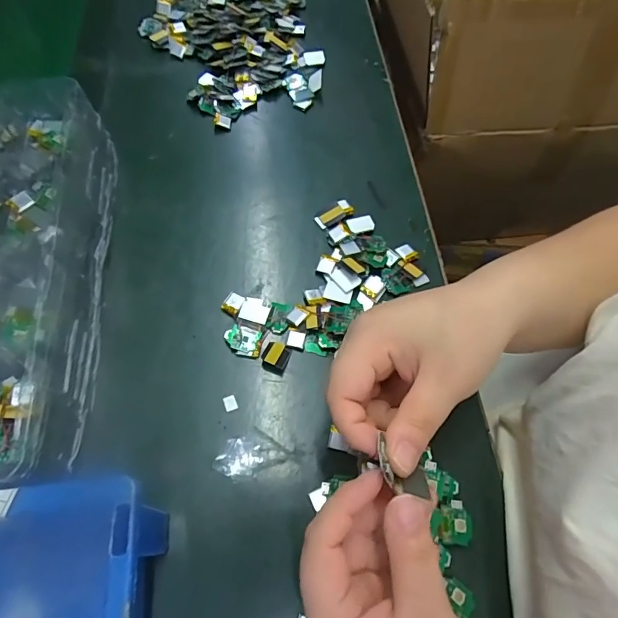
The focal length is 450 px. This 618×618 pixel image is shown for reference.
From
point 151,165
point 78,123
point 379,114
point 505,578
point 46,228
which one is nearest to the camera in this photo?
point 505,578

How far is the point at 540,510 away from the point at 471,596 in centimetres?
7.2

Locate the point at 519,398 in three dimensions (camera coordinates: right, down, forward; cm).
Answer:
(17.0, 7.2, 36.3)

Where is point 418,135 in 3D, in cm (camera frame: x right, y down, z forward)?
(12.5, -19.7, 51.1)

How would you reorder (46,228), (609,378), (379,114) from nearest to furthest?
(609,378)
(46,228)
(379,114)

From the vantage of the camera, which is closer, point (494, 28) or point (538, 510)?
point (538, 510)

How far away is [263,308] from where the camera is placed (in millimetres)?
347

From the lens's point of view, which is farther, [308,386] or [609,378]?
[308,386]

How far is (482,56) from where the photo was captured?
46.6 cm

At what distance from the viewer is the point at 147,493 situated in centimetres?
28.2

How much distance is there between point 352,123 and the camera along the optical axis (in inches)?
18.44

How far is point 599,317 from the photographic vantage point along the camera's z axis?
0.921 feet

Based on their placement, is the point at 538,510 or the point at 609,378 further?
the point at 538,510

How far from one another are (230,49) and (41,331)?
362 millimetres

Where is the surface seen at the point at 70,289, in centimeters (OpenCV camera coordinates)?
(-16.0, -1.3, 30.2)

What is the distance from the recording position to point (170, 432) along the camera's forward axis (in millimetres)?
303

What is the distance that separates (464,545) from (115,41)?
0.590m

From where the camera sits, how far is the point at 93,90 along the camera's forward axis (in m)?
0.452

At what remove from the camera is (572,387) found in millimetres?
258

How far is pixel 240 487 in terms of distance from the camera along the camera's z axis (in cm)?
29.1

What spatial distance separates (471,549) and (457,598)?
0.030 meters

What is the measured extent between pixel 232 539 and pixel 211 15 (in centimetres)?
53.4

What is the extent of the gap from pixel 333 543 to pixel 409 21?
50.4 centimetres
